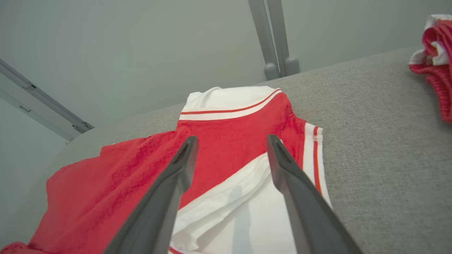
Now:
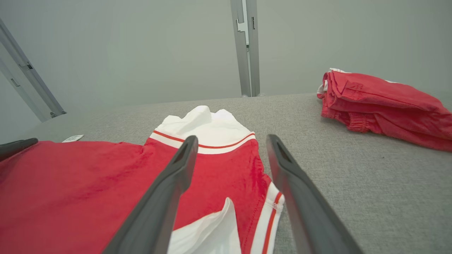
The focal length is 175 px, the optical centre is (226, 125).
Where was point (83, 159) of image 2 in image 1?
[96, 228]
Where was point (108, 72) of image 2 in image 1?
[109, 74]
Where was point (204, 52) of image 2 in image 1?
[209, 22]
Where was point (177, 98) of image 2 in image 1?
[190, 85]
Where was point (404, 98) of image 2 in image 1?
out of view
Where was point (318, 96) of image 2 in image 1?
[412, 67]
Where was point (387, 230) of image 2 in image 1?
out of view
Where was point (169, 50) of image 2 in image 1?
[165, 30]
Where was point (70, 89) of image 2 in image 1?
[80, 99]
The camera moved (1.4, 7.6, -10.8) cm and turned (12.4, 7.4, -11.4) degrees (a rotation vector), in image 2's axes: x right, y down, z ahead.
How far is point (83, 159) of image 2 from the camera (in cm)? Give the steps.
Same point in image 1: (96, 228)
Lens distortion: too large to triangulate
Depth ≈ 26.2 cm
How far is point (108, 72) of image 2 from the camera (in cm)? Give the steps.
Same point in image 1: (109, 74)
Lens distortion: small
With the camera's turn undone = (109, 74) rotated by (-12.4, -7.4, 11.4) degrees = (91, 85)
Disparity in x = 91 − 108 = -17 px
Pixels from centre = 91 − 226 = -135 px
Depth = (focal length × move right − pixels from centre × move ahead) / disparity = (175 × 1.4 − (-135) × (-10.8)) / (-17) = (245 − 1458) / (-17) = -1213 / (-17) = 71.4 cm
